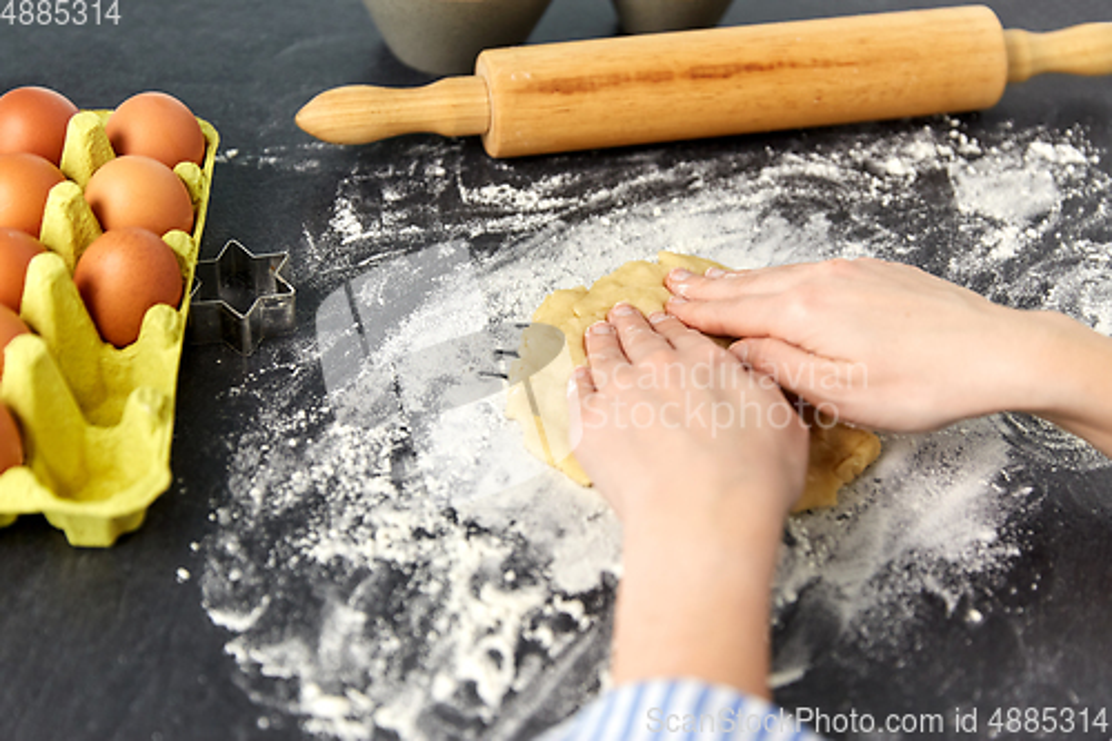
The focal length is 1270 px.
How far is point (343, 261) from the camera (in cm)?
67.8
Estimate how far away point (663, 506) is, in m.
0.502
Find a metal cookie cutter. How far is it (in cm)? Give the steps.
Position in the image: (241, 299)
Endpoints: (190, 334), (288, 259)
Size in the image = √((288 − 190)² + (334 − 259)²) = 123 px
True size ≈ 6.2 cm
Distance = focal length × true size ÷ size in the image = 1270 × 6.2 ÷ 123 = 64.0 cm
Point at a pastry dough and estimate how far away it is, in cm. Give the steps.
Position in the image: (646, 297)
Endpoints: (525, 337), (868, 461)
Size in the image = √((868 − 525)² + (461 − 337)²) = 365 px
True size ≈ 17.3 cm
Distance = focal length × true size ÷ size in the image = 1270 × 17.3 ÷ 365 = 60.2 cm
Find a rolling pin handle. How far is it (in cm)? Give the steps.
Position in the image: (399, 112)
Endpoints: (296, 119), (490, 105)
Size in the image = √((490 − 296)² + (119 − 105)²) = 195 px
True size ≈ 10.9 cm
Distance = focal length × true size ÷ size in the image = 1270 × 10.9 ÷ 195 = 71.0 cm
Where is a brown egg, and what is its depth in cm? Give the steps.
Position in the image: (127, 281)
Endpoints: (101, 337), (152, 232)
Size in the image = √((152 − 101)² + (337 − 232)²) = 117 px
True size ≈ 5.2 cm
Distance = focal length × true size ÷ size in the image = 1270 × 5.2 ÷ 117 = 56.4 cm
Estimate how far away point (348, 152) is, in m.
0.745
